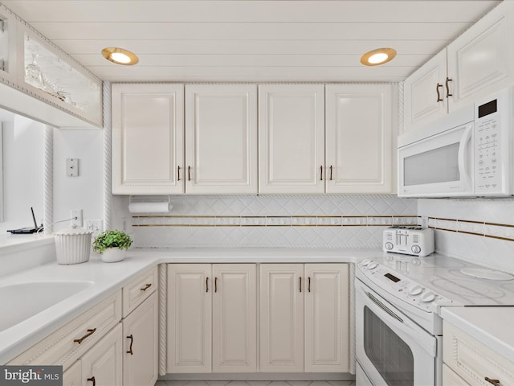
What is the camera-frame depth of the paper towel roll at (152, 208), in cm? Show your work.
Opposite edges: (128, 208), (172, 207)
True size across the view ≈ 34.8 cm
Apparent size = √((172 - 128)² + (208 - 207)²) = 44 px
Focal length ≈ 290 px
Depth = focal length × true size / apparent size = 290 × 34.8 / 44 = 229.4 cm
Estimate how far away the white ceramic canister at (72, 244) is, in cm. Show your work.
Opposite edges: (54, 245), (91, 245)
True size across the view ≈ 22.4 cm
Apparent size = 91 - 54 = 37 px
Depth = focal length × true size / apparent size = 290 × 22.4 / 37 = 175.6 cm
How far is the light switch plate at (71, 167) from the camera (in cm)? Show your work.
Opposite edges: (72, 158), (72, 177)
True size across the view ≈ 13.7 cm
Apparent size = 177 - 158 = 19 px
Depth = focal length × true size / apparent size = 290 × 13.7 / 19 = 209.1 cm
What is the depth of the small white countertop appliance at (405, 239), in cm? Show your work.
Opposite edges: (382, 240), (435, 242)
True size across the view ≈ 36.7 cm
Apparent size = √((435 - 382)² + (242 - 240)²) = 53 px
Depth = focal length × true size / apparent size = 290 × 36.7 / 53 = 200.8 cm
